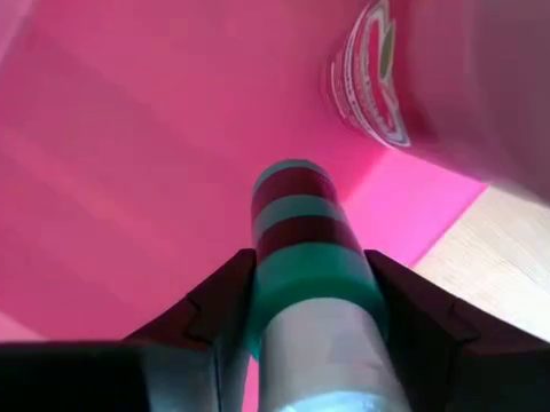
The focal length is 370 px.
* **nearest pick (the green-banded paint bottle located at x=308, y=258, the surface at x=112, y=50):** green-banded paint bottle located at x=308, y=258
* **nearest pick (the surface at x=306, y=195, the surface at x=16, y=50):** surface at x=306, y=195
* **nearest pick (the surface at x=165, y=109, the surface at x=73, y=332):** surface at x=165, y=109
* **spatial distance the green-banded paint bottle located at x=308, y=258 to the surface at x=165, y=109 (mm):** 121
